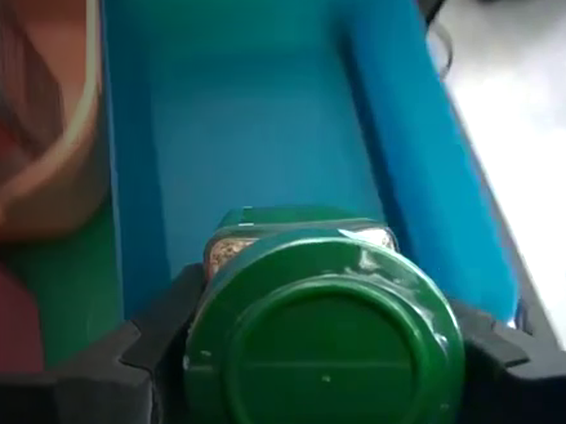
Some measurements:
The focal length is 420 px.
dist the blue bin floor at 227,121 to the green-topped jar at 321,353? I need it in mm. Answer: 182 mm
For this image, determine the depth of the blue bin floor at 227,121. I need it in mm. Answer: 223 mm
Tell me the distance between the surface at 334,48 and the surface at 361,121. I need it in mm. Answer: 48 mm
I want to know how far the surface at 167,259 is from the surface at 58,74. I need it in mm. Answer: 123 mm
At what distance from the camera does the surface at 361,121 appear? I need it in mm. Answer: 232 mm
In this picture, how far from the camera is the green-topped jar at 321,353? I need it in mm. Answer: 58 mm
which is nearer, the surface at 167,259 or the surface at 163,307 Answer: the surface at 163,307
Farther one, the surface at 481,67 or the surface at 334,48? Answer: the surface at 481,67
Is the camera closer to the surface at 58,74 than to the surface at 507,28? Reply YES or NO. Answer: YES
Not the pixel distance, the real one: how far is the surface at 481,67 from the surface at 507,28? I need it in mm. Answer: 208 mm
